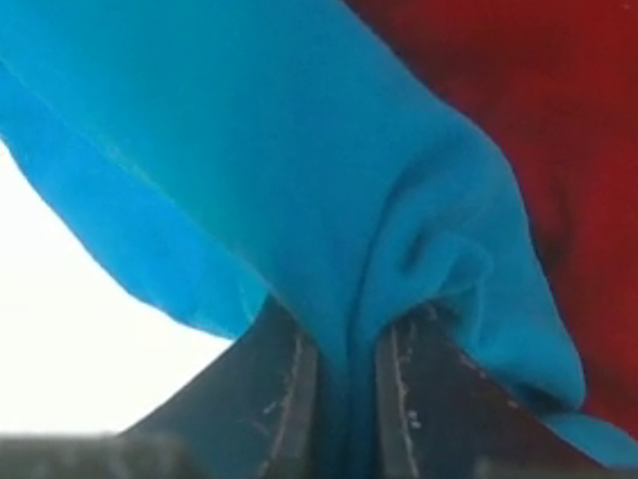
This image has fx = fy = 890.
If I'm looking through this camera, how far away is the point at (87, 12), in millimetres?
141 millimetres.
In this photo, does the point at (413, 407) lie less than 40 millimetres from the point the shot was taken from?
No.
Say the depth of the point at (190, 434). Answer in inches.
3 inches.
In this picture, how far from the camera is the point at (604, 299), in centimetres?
24 centimetres.
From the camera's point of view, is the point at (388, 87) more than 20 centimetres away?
No.
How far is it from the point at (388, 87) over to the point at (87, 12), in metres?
0.05 metres.
